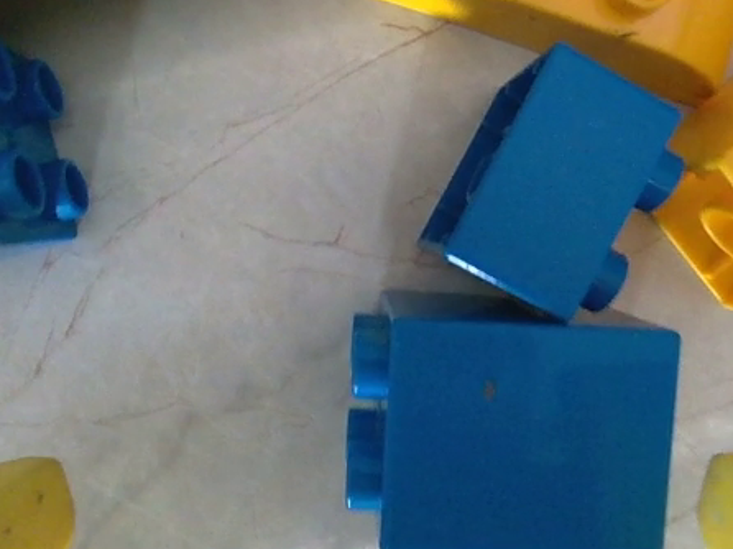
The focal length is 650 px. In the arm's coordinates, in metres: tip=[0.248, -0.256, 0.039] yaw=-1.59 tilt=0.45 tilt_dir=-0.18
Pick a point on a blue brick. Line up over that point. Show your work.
Blue brick: pixel (520, 446)
Going straight down, the gripper lands at: (383, 491)
Offset right in the image: about 0.018 m
Offset up in the image: about 0.009 m
Image right, in the arm's axes = (cos(yaw), sin(yaw)) = (cos(-1.59), sin(-1.59)) = (-0.019, -1.000)
Image up, in the arm's axes = (-sin(yaw), cos(yaw)) = (1.000, -0.019)
Move = offset right * image right + offset up * image up = 0.018 * (-0.019, -1.000) + 0.009 * (1.000, -0.019) = (0.009, -0.018) m
New position = tip + move = (0.248, -0.256) + (0.009, -0.018) = (0.257, -0.274) m
Length of the move = sqrt(0.009^2 + (-0.018)^2) = 0.02012 m
Lined up already (within 0.02 m)? 0.02012 >= 0.02, so no
